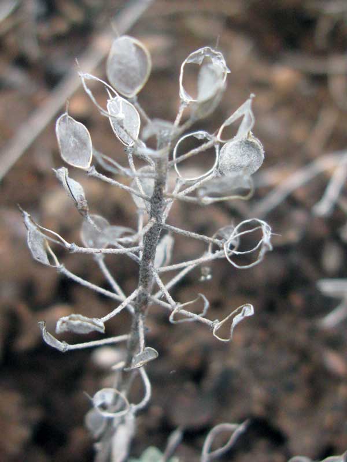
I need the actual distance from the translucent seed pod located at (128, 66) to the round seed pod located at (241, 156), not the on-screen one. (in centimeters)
Somewhere around 1.1 centimeters.
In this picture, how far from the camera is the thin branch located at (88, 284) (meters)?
Maybe 0.061 meters.
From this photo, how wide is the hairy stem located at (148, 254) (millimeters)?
Maybe 1 millimeter.
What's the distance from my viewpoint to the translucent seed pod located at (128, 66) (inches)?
The translucent seed pod located at (128, 66) sits about 2.2 inches away.
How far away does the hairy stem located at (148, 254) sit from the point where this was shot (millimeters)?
Around 59 millimeters.
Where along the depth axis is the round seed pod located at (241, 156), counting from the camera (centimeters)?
5.6 centimeters, roughly.
